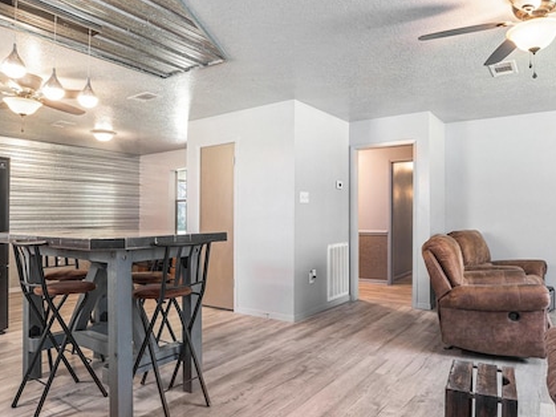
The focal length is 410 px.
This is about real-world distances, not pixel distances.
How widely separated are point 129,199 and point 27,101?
5.12m

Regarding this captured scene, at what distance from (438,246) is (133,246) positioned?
240cm

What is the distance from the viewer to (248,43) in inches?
123

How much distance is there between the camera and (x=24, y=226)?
6888 mm

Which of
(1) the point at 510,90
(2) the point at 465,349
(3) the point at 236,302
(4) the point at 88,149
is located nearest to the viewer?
(2) the point at 465,349

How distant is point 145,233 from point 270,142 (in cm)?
227

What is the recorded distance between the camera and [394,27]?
2.79 metres

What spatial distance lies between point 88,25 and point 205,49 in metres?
0.81

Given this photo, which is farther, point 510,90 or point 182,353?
point 510,90

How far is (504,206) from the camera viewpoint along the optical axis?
17.1 ft

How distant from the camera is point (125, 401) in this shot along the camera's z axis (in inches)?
90.1

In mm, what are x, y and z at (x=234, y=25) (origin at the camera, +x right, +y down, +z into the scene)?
(-292, -1252, 2865)

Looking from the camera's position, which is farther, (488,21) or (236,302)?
(236,302)

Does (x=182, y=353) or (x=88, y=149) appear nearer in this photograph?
(x=182, y=353)

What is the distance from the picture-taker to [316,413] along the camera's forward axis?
2.36m

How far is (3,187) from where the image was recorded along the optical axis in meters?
4.32

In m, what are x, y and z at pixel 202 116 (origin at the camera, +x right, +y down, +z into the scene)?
(-0.94, -1.17, 5.30)

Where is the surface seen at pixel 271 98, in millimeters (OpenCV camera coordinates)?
(-60, -1195, 4525)

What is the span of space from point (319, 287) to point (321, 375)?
6.48ft

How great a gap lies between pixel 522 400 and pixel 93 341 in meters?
2.68

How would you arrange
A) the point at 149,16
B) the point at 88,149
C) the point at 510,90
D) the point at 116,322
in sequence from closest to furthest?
the point at 116,322 < the point at 149,16 < the point at 510,90 < the point at 88,149

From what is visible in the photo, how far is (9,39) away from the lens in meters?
3.14

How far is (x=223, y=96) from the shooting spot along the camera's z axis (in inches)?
175
